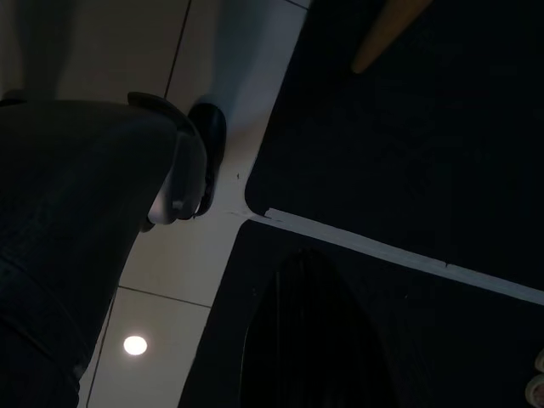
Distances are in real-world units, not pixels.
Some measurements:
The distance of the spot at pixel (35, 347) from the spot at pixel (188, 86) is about 54 centimetres.
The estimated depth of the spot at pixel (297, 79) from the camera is 59 centimetres.
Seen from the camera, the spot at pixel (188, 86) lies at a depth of 57 centimetres.
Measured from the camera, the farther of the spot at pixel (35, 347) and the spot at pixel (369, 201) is the spot at pixel (369, 201).
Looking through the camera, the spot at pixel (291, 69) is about 58 centimetres away.
